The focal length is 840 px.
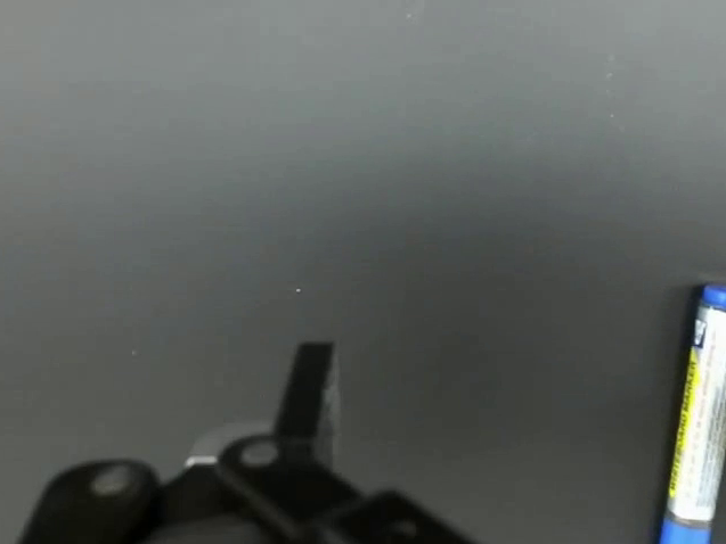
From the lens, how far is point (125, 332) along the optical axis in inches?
13.24

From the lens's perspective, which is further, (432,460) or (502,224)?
(432,460)

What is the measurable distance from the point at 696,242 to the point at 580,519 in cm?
12.1

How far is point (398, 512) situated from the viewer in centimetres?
9.5

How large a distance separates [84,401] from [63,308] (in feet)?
0.127

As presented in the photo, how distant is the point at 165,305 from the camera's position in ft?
1.091

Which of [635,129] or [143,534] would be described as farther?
[635,129]

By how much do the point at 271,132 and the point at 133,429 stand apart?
134 mm

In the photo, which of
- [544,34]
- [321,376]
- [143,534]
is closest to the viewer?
[143,534]

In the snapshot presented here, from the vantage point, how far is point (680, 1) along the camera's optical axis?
0.292 m

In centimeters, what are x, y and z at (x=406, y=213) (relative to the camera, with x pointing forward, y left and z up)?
(31.7, -1.7, 2.2)

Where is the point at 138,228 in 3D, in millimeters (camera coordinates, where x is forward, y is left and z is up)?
(327, 86, 17)

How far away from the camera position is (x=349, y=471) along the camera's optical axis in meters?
0.340

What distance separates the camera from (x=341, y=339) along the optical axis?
329 millimetres

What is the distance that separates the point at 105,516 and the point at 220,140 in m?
0.231

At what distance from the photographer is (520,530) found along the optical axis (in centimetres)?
33.8

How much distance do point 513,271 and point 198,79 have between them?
0.138m

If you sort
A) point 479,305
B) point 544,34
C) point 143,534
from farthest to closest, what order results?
point 479,305 > point 544,34 > point 143,534

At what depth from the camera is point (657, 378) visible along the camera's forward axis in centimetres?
32.0

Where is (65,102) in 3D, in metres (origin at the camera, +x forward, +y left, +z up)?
(0.320, 0.111, 0.063)

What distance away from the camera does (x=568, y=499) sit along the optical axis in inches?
13.14

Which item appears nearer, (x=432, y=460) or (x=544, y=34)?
(x=544, y=34)

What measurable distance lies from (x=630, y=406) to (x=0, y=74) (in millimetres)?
272
